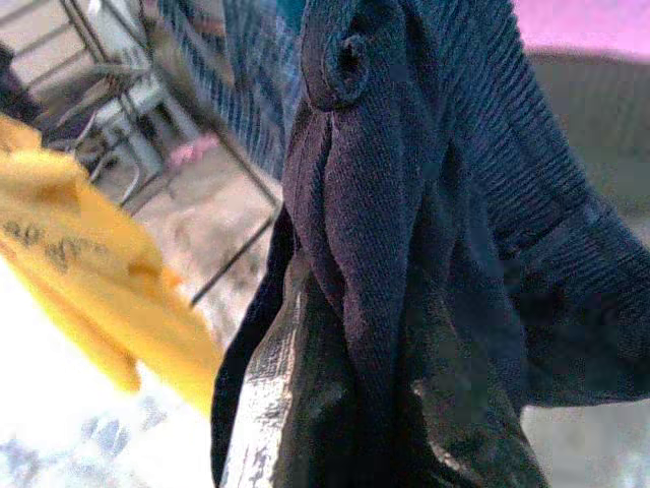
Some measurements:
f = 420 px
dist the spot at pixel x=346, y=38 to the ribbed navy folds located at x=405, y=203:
3 cm
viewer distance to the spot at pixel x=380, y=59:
6 cm
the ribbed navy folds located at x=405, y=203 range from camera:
6 cm
